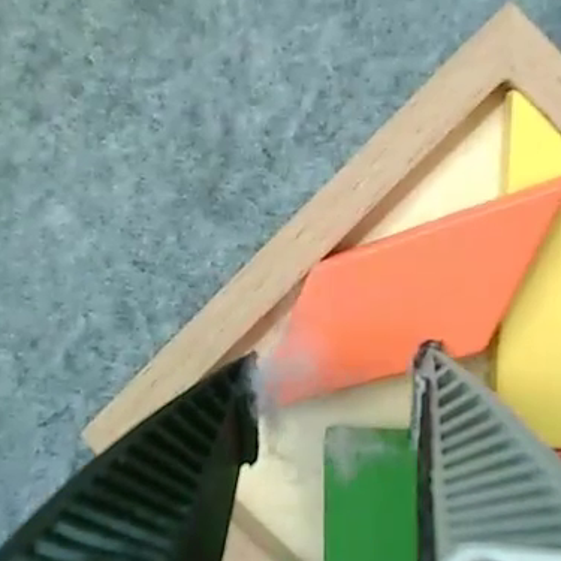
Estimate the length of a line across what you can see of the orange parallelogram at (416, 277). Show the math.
True span ≈ 2.1 cm
Edge pixels: (401, 232), (438, 339)
Apparent span = √((438 − 401)² + (339 − 232)²) = 113 px
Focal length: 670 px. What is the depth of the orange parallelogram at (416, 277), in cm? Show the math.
Depth = focal length × true span ÷ apparent span = 670 × 2.1 ÷ 113 = 12.5 cm
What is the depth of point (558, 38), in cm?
12.5
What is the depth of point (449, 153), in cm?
12.6
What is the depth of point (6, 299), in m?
0.147
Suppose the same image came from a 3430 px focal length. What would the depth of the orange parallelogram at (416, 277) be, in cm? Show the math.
Depth = focal length × true span ÷ apparent span = 3430 × 2.1 ÷ 113 = 63.7 cm
